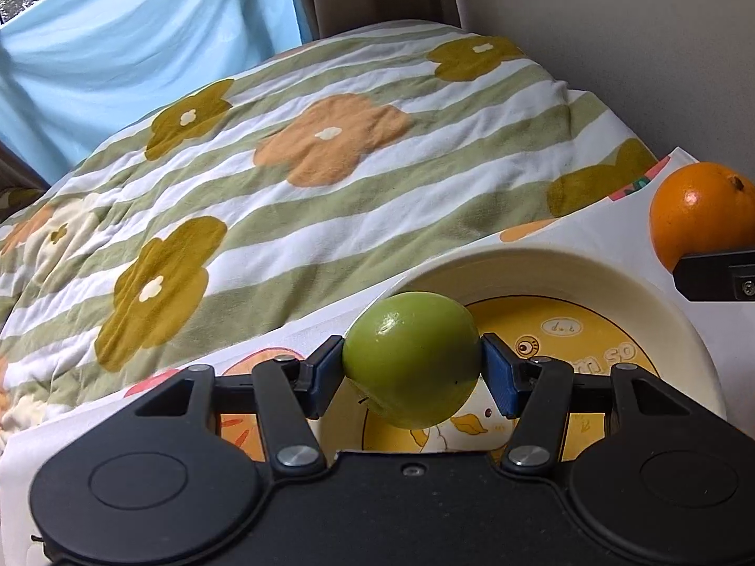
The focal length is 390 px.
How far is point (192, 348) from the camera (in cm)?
42.8
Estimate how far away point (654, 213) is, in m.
0.14
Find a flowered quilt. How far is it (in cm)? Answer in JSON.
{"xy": [310, 175], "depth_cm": 62.0}
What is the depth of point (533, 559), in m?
0.04
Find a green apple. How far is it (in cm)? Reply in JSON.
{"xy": [413, 350], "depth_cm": 12.4}
